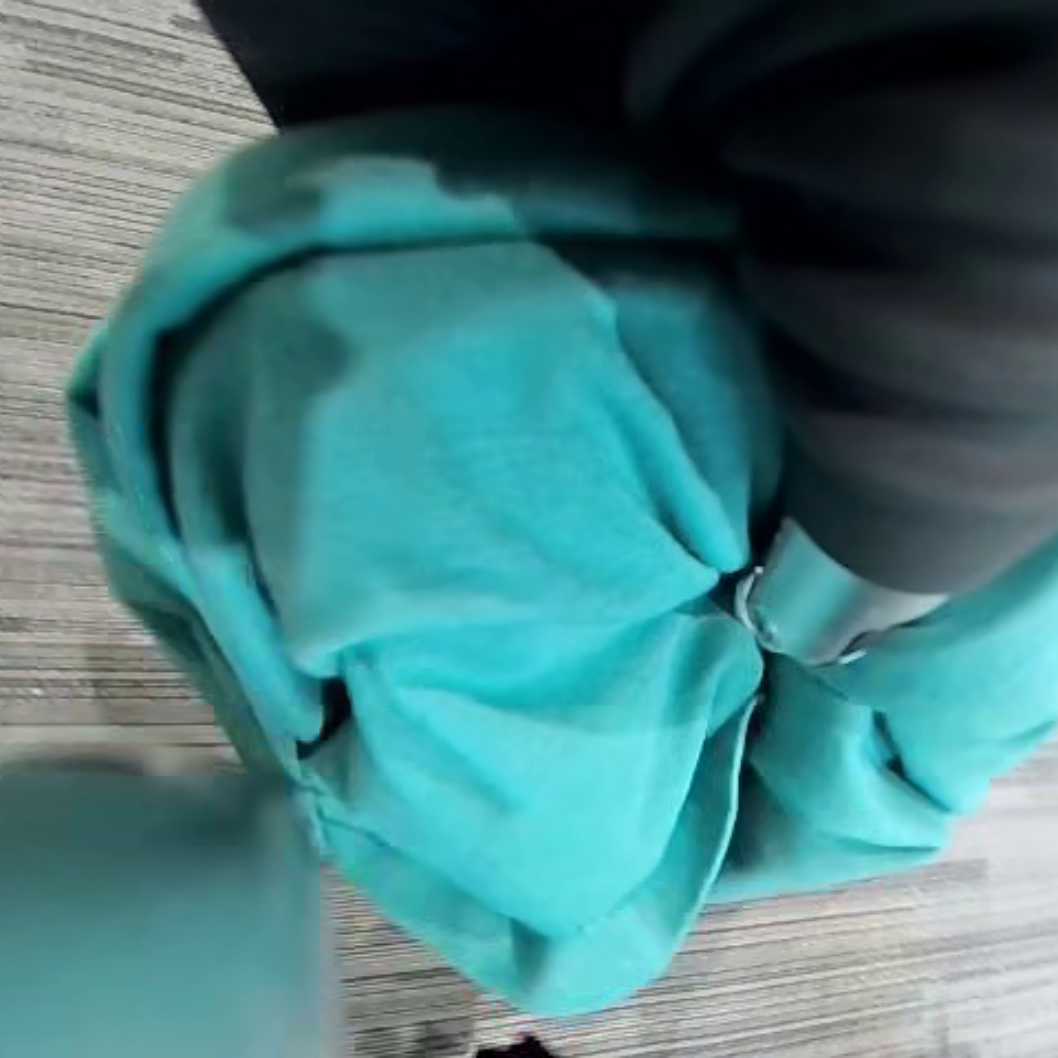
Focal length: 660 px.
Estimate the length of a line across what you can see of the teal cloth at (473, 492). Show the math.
Real size ≈ 17.0 cm
Edges: (161, 234), (919, 860)
Size in pixels = √((919 - 161)² + (860 - 234)²) = 983 px
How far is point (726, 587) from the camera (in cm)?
9.9
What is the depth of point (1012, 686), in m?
0.111
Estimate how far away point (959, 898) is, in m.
0.762
